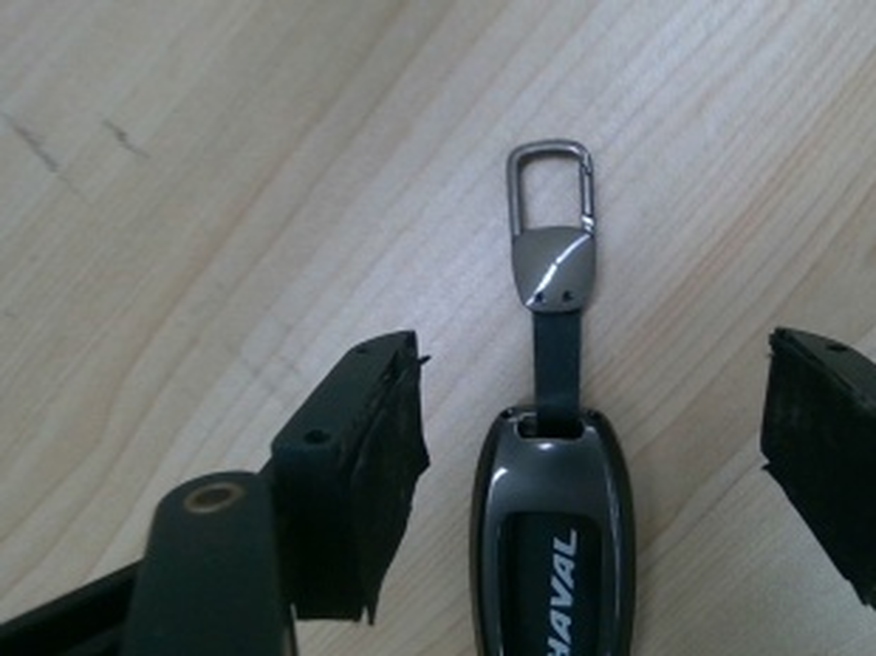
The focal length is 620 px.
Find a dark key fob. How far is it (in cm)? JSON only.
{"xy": [555, 524], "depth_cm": 15.2}
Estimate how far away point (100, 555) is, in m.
0.184
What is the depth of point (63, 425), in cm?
18.1
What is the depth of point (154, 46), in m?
0.166
